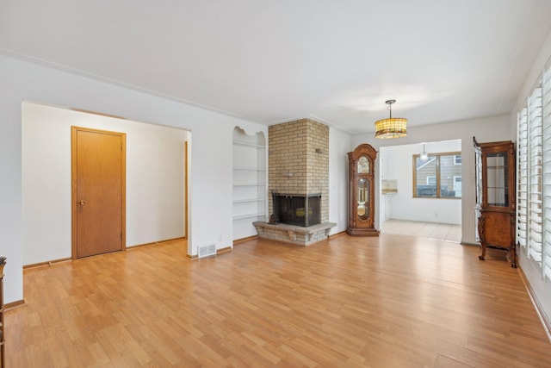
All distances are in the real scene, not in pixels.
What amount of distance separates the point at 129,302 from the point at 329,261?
2817mm

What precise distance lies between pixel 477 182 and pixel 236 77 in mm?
4533

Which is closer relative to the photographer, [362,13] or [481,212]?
[362,13]

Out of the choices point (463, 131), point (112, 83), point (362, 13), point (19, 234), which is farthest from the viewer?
point (463, 131)

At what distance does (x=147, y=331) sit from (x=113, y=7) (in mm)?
2618

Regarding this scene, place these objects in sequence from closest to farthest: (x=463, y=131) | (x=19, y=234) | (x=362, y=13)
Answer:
(x=362, y=13) < (x=19, y=234) < (x=463, y=131)

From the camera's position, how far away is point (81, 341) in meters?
2.04

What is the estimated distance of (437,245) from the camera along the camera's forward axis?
511 centimetres

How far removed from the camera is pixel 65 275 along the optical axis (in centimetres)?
347

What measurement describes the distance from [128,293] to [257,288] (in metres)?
1.51

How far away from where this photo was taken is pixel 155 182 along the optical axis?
5.26 meters

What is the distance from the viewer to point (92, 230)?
436cm

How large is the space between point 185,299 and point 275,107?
127 inches

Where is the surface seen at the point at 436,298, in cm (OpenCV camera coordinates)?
(177, 127, 275)

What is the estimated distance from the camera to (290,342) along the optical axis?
201 centimetres

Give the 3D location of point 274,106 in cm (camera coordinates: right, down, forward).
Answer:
(-2, -134, 429)

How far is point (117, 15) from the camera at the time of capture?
6.34ft

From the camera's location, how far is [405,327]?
7.20 ft

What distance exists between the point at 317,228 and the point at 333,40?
3591 mm

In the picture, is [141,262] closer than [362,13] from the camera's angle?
No

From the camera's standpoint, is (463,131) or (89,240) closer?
(89,240)

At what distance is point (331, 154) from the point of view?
237 inches

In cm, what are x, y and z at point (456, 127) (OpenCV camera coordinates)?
(384, -119, 527)
